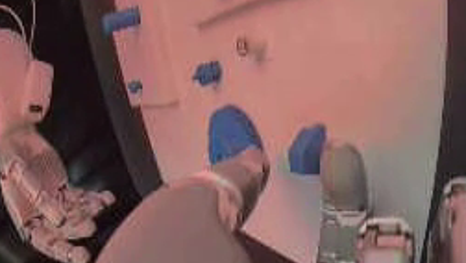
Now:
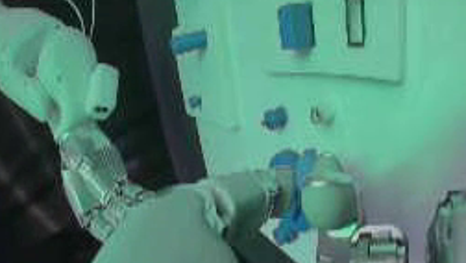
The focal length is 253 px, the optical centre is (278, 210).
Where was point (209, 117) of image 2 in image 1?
[151, 100]
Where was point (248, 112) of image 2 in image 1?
[184, 78]
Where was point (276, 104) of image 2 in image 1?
[209, 58]
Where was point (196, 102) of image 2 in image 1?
[136, 87]
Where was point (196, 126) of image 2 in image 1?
[142, 117]
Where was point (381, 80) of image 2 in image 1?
out of view
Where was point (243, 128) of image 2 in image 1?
[181, 100]
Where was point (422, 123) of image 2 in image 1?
[355, 15]
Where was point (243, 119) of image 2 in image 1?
[180, 89]
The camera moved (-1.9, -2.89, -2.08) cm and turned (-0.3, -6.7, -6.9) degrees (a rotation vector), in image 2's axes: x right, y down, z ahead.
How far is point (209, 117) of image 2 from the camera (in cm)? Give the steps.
In image 1: (151, 100)
Lens distortion: too large to triangulate
Estimated depth ~ 29.2 cm
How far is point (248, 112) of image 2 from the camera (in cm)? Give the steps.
In image 1: (184, 78)
Lens distortion: too large to triangulate
Estimated depth ~ 23.8 cm
